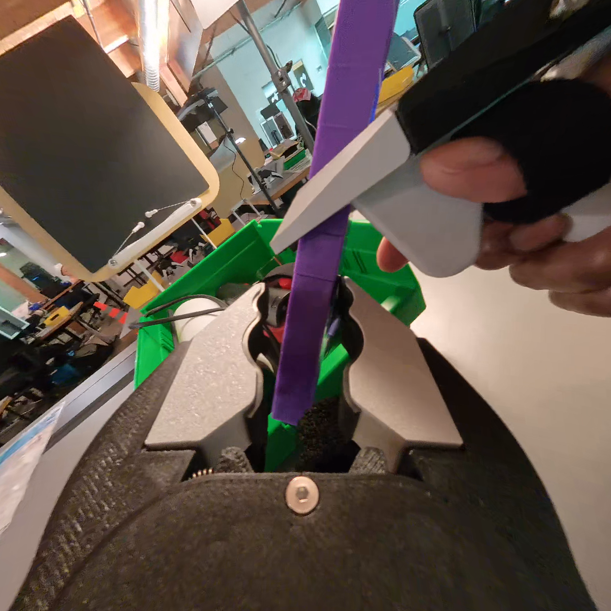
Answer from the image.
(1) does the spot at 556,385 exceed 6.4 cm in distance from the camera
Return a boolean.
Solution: true
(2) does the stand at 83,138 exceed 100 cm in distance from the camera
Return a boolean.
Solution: false
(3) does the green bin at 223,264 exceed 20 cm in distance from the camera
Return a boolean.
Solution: true
